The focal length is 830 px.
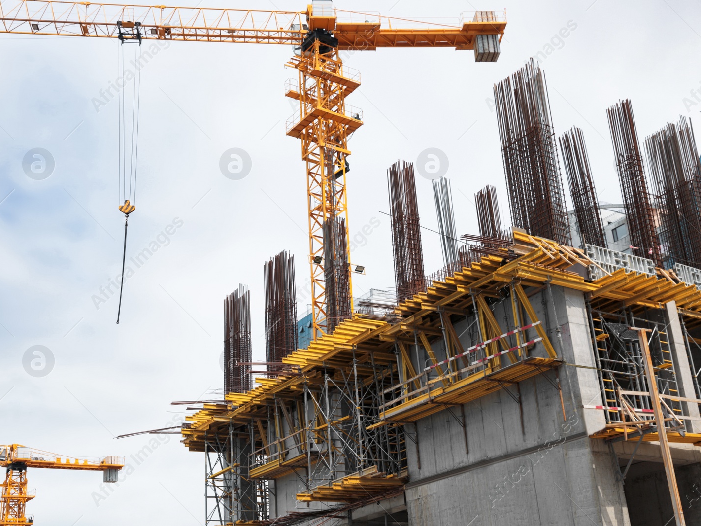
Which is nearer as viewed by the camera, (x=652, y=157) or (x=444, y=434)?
(x=444, y=434)

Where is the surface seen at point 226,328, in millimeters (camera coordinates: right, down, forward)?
(-7538, 3995, 50269)

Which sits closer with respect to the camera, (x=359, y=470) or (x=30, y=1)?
(x=359, y=470)

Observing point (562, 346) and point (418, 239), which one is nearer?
point (562, 346)

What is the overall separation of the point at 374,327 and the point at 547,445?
8.39 m

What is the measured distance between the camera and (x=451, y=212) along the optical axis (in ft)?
113

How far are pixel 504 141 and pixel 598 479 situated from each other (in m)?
14.2

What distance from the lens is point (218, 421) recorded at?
41909mm

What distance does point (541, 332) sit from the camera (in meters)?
26.2

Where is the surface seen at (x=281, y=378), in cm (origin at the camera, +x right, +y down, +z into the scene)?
(-308, 516, 3682)

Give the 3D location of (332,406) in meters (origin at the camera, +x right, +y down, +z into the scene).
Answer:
(-0.78, 6.17, 35.46)

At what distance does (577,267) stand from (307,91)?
103 ft

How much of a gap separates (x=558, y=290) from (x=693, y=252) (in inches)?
534

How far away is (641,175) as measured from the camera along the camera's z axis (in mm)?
34805

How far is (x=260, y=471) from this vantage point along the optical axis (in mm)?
38051

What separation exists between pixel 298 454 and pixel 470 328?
467 inches

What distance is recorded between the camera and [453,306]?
95.6 feet

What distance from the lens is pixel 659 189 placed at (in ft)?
129

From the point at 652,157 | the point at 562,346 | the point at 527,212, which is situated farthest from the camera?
the point at 652,157

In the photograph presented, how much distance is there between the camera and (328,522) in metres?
35.9

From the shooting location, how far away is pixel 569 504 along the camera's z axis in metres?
24.5

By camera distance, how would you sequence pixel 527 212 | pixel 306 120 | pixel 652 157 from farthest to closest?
pixel 306 120 > pixel 652 157 > pixel 527 212

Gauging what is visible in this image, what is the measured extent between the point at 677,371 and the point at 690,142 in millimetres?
15483
